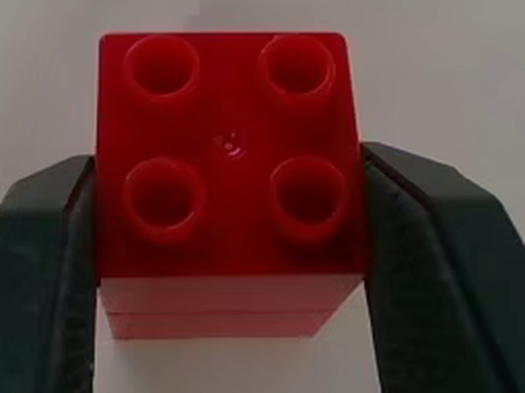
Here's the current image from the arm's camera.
<question>Ignore everything else; how wide is the red cube? Give it in meters. Just the number.</question>
<answer>0.029</answer>
